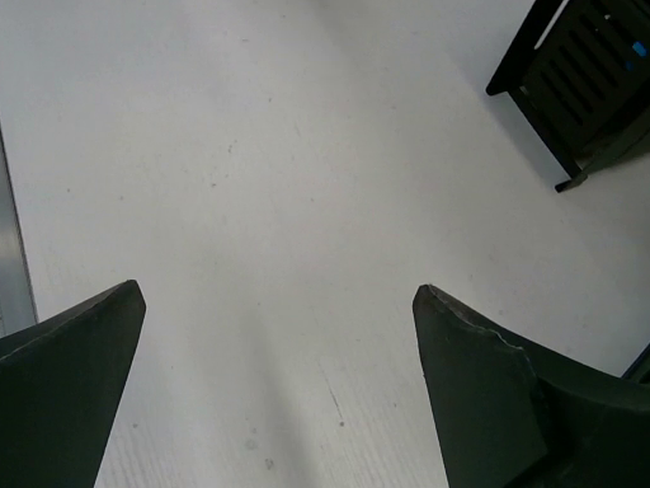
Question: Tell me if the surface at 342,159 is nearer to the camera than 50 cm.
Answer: Yep.

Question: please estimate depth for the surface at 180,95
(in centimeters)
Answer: Roughly 38.7 cm.

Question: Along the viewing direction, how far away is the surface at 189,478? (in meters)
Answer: Roughly 0.276 m.

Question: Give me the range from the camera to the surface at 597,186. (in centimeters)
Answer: Roughly 39.3 cm.

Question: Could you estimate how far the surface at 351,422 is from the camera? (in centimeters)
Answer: Roughly 29.9 cm.

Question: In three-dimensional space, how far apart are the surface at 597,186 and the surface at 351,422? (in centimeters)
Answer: Roughly 26.4 cm.

